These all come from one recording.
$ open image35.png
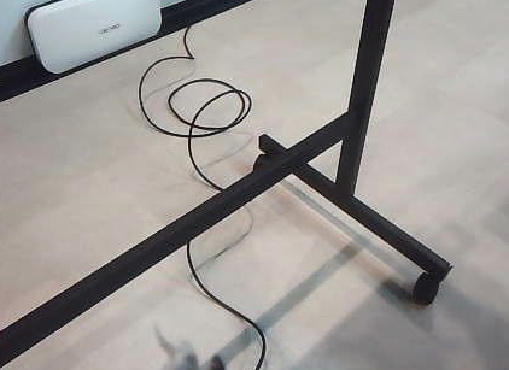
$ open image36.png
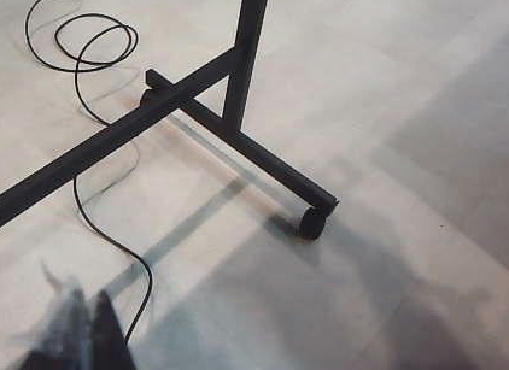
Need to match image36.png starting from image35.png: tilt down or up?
Down.
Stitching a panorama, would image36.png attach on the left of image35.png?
No.
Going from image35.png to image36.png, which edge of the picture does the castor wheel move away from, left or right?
Right.
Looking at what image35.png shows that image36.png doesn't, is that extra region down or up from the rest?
Up.
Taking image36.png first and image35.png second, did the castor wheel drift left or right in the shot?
Right.
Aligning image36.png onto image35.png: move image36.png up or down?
Down.
